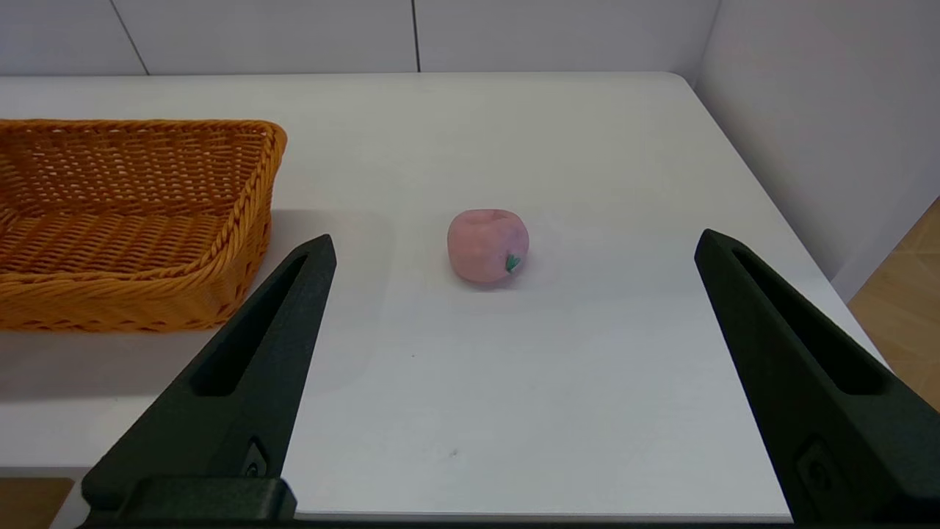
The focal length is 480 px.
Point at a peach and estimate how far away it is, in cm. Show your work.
Location: (487, 245)
Edges: (447, 247), (529, 247)
Apparent size = 529 - 447 = 82 px
Real size: about 6.4 cm
Distance from the camera = focal length * real size / apparent size = 480 * 6.4 / 82 = 37.5 cm
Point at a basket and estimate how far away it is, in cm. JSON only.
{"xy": [132, 220], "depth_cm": 45.2}
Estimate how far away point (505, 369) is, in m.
0.33
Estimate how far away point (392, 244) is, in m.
0.43
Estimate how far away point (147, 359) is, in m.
0.35
